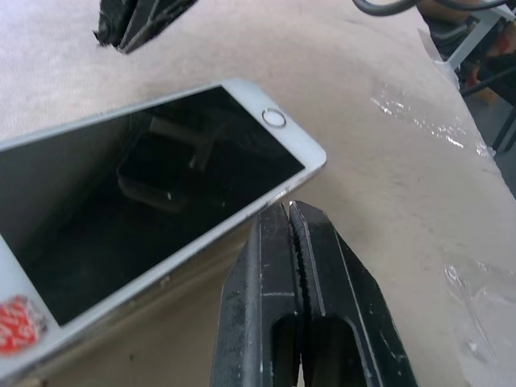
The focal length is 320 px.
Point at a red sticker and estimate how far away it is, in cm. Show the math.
Pixel: (18, 322)
Endpoints: (23, 297), (23, 350)
Span in pixels = 350 - 297 = 53 px
Actual span ≈ 1.1 cm
Distance = focal length × actual span / span in pixels = 320 × 1.1 / 53 = 6.6 cm
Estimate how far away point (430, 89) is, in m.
0.240
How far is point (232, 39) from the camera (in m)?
0.189
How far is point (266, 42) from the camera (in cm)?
20.0
